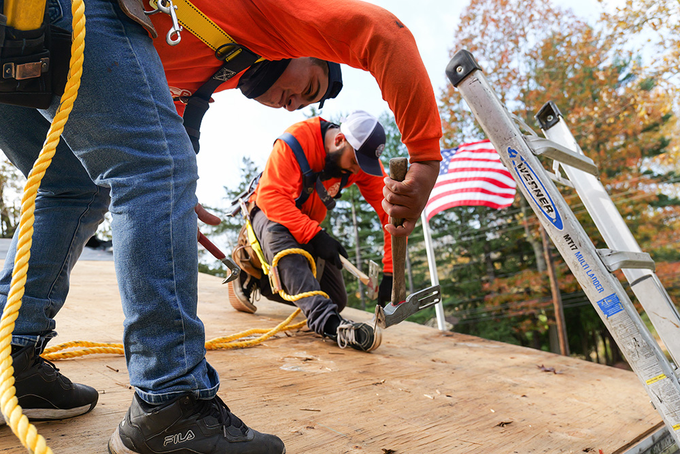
camera proximity the white and navy baseball cap vs the work boot at column 358, row 335 ... the work boot
the hammer at column 398, row 279 to the tool belt pouch at column 247, row 255 dist ... 1.03 m
the tool belt pouch at column 247, row 255 distance from lens ... 2.31 m
lens-to-hammer at column 398, row 279 distance ... 1.43 m
